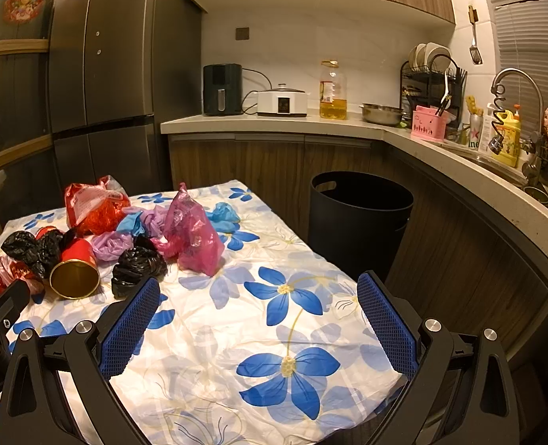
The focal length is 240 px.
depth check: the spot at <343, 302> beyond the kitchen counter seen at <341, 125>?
no

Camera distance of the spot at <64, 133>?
33.1 inches

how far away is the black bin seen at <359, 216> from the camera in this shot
15.3 inches

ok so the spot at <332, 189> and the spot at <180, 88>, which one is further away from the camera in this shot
the spot at <180, 88>

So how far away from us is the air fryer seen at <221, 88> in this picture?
44.1 inches

